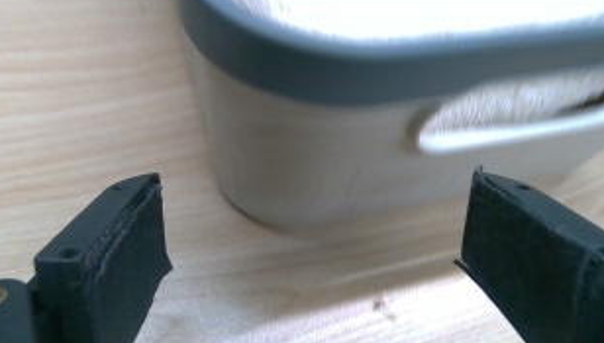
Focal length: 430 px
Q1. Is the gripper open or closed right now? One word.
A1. Open

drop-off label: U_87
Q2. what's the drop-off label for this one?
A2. The drop-off label is U_87.

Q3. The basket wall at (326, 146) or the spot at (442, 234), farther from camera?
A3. spot at (442, 234)

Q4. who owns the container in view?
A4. Can't tell who owns it from a photo.

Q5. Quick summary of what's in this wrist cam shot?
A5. A blurry close-up of a pale container with a dark grey rim and a slot in its side, sitting on a light wood-grain surface, with two black gripper fingers at the lower edges.

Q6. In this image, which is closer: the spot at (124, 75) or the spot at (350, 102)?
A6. spot at (350, 102)

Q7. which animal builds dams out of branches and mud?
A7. The beaver

